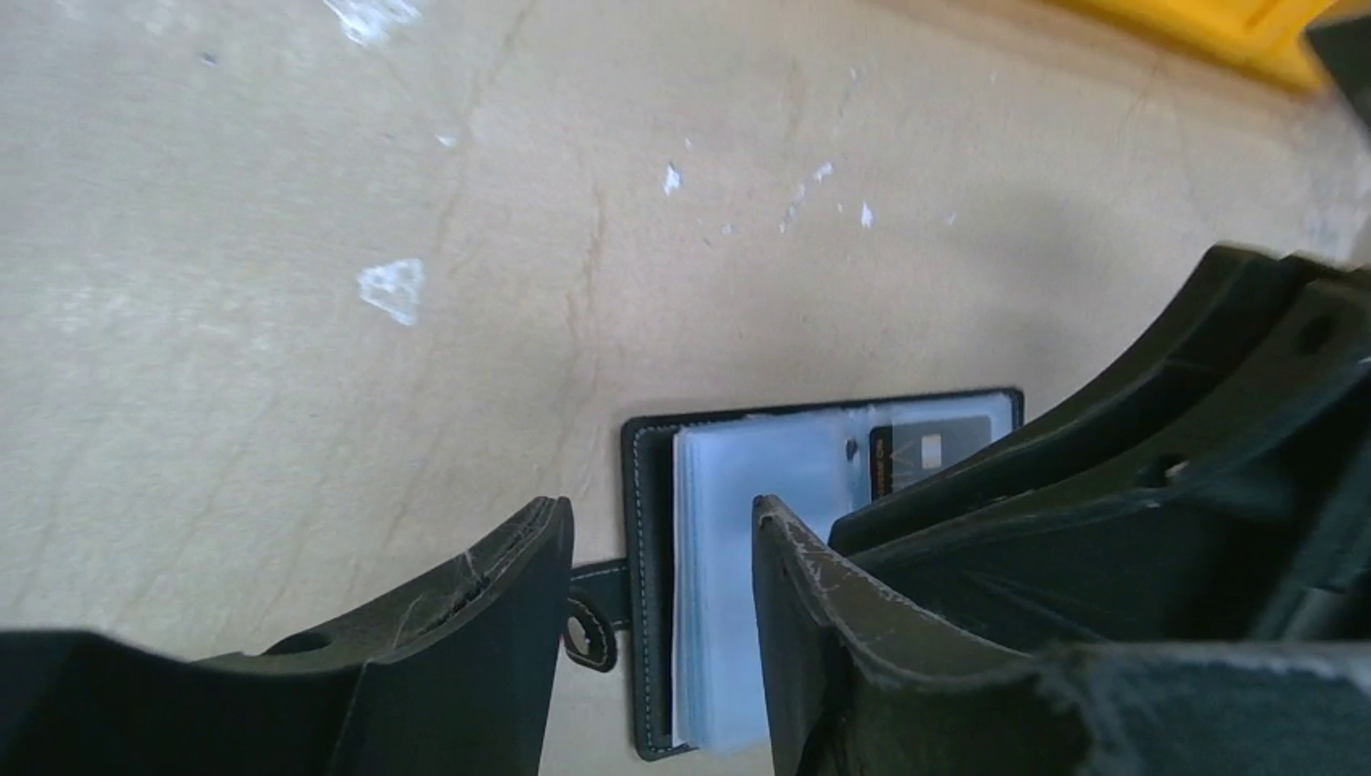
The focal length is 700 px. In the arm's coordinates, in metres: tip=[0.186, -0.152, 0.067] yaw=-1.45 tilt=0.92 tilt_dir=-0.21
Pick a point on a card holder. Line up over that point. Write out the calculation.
Card holder: at (626, 586)
Where the gripper would land: (589, 484)
Error right in the image ≈ 0.011 m
Error up in the image ≈ -0.031 m
Image right, in the arm's axes = (cos(yaw), sin(yaw)) = (cos(-1.45), sin(-1.45)) = (0.121, -0.993)
Image up, in the arm's axes = (-sin(yaw), cos(yaw)) = (0.993, 0.121)
Move = error right × image right + error up × image up = 0.011 × (0.121, -0.993) + (-0.031) × (0.993, 0.121) = (-0.029, -0.015) m
Target = tip + move = (0.186, -0.152) + (-0.029, -0.015) = (0.157, -0.167) m
Length of the move = √((-0.029)² + (-0.015)²) = 0.033 m
Lined up already (within 0.02 m)? 0.033 ≥ 0.02, so no
